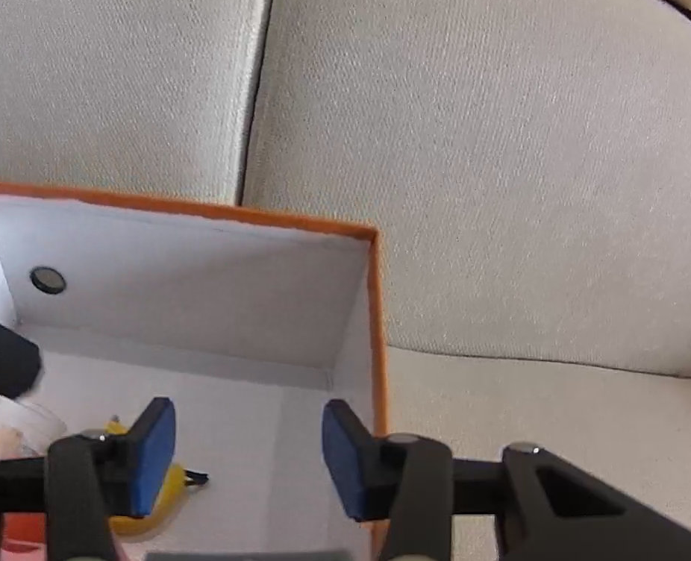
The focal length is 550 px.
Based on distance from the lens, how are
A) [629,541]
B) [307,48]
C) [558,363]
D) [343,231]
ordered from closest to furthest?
1. [629,541]
2. [343,231]
3. [307,48]
4. [558,363]

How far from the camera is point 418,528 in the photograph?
68 mm

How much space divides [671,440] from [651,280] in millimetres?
121

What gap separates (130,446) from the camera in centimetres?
9.1

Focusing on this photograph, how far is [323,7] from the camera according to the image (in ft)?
1.069

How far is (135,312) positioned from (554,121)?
0.292 meters

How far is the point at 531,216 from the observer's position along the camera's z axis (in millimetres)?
364

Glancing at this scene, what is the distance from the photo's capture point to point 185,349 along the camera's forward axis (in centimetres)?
32.8

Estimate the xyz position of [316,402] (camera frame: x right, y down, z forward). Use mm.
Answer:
(-16, 70, 319)

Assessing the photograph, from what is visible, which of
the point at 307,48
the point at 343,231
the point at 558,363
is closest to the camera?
the point at 343,231

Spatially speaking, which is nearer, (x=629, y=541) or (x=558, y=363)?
(x=629, y=541)

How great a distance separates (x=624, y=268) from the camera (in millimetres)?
377

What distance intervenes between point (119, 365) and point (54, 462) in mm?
248

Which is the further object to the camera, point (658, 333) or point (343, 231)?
point (658, 333)

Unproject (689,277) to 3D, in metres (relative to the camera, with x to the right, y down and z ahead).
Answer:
(0.273, -0.003, 0.381)

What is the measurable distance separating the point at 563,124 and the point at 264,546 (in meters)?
0.310

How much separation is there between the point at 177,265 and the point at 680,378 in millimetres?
420

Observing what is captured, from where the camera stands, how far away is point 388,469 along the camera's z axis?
0.096 m

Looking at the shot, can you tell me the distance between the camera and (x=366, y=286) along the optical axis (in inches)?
10.48

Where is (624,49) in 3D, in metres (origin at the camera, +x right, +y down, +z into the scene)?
(0.206, -0.160, 0.341)

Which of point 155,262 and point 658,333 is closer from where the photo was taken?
point 155,262

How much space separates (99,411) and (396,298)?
0.207 m

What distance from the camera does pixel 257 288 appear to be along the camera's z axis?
296 mm
